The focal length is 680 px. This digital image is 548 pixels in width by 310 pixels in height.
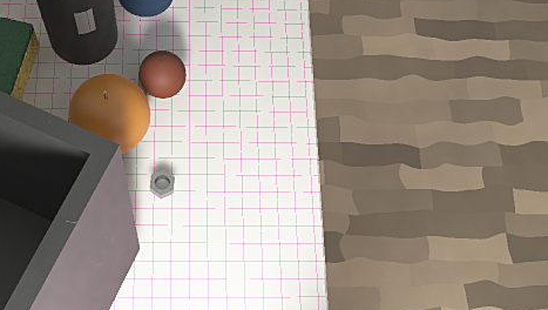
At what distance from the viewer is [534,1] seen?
148.4 centimetres

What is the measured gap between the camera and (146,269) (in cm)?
52.5

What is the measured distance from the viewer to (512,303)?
1.237 m

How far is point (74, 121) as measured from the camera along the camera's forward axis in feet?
1.684

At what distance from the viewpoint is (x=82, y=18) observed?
517 mm

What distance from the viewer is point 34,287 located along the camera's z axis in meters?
0.297

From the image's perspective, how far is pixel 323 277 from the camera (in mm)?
543

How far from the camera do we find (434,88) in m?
1.376
